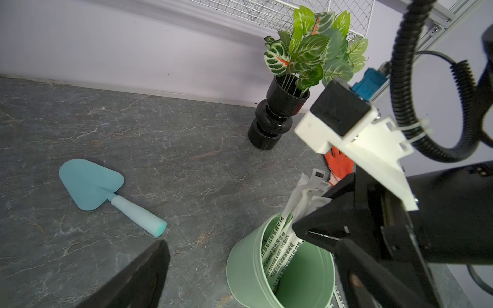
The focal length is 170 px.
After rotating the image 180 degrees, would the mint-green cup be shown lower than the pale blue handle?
no
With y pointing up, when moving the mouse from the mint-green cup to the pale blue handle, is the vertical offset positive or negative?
positive
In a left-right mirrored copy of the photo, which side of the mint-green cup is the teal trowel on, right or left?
right
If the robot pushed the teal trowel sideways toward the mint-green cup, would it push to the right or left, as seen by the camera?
right
